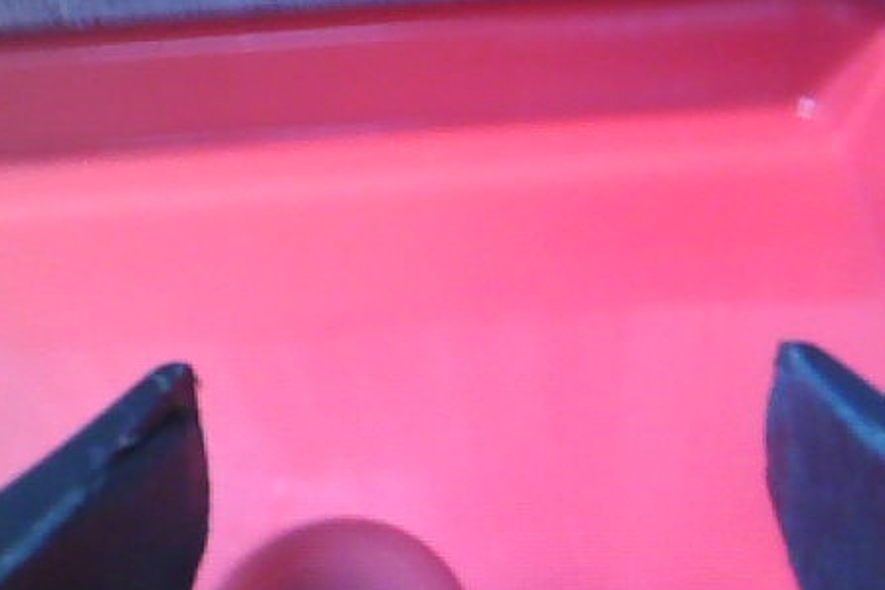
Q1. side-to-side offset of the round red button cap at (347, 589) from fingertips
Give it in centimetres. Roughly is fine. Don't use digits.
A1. left by two centimetres

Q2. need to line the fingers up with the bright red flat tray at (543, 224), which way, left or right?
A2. right

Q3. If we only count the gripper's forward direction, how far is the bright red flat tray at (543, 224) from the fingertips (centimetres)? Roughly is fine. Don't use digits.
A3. thirteen centimetres

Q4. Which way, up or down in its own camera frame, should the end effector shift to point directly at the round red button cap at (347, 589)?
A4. down

